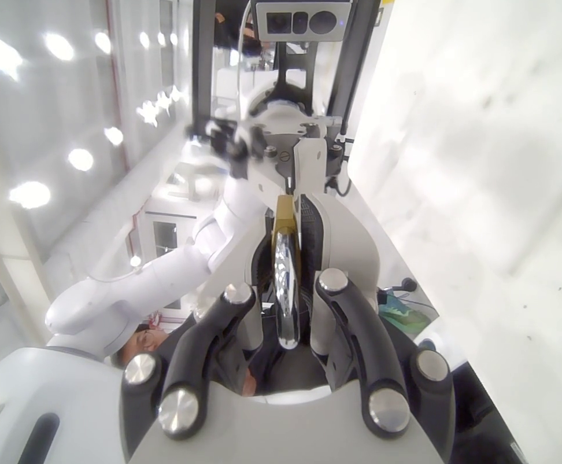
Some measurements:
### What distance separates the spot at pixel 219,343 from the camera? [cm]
7.5

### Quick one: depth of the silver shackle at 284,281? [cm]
10.1

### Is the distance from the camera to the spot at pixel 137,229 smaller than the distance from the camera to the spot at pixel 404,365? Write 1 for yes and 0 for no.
0

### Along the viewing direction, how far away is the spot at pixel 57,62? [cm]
373.1

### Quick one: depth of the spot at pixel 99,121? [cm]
465.0

